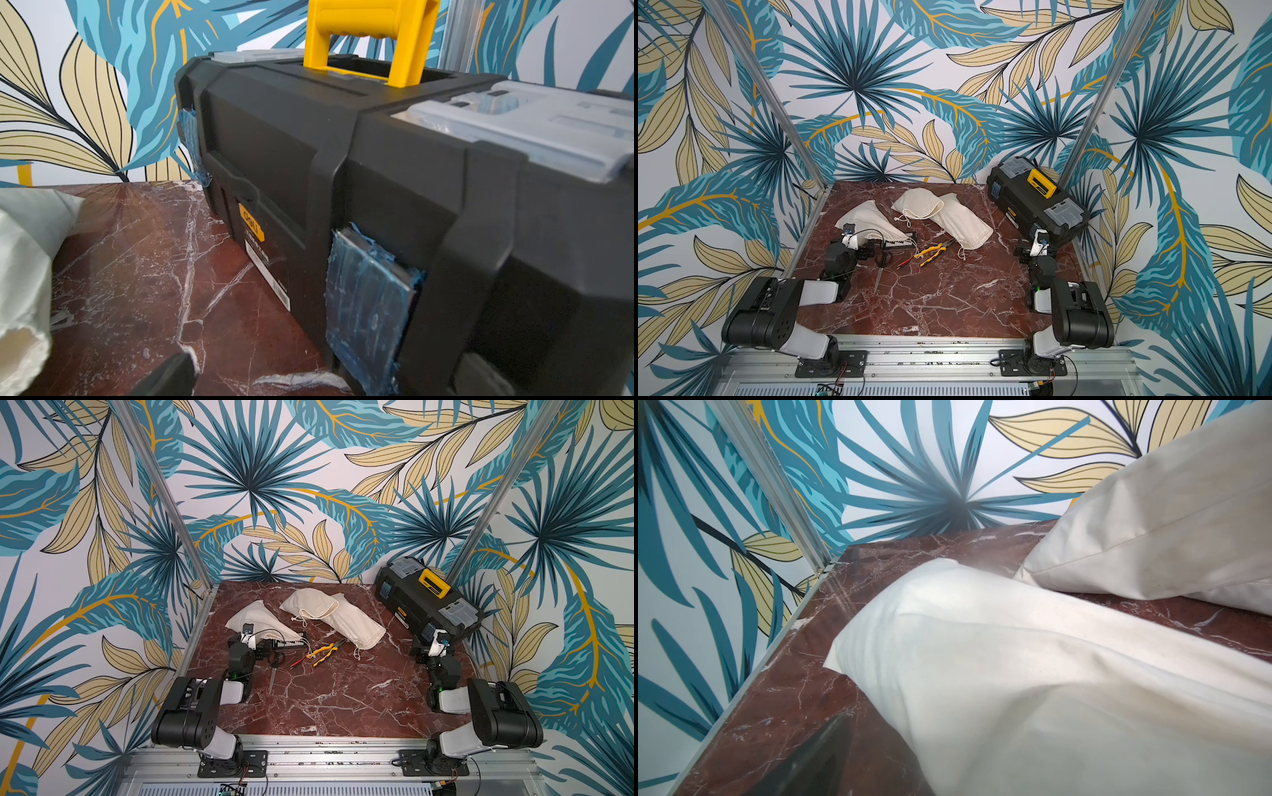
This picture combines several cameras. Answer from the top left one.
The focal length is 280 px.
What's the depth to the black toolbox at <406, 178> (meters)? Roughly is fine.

From the viewpoint of this photo, the black toolbox at <406, 178> is 0.11 m away.

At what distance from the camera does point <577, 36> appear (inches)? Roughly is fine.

From the viewpoint of this photo, point <577, 36> is 10 in away.

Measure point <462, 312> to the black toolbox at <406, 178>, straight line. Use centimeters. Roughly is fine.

From point <462, 312> to the black toolbox at <406, 178> it is 5 cm.

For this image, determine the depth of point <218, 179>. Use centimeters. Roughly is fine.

In this image, the depth of point <218, 179> is roughly 28 cm.

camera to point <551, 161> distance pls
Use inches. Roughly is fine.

The distance from the camera to point <551, 161> is 4 in.

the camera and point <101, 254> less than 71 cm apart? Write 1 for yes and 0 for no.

1

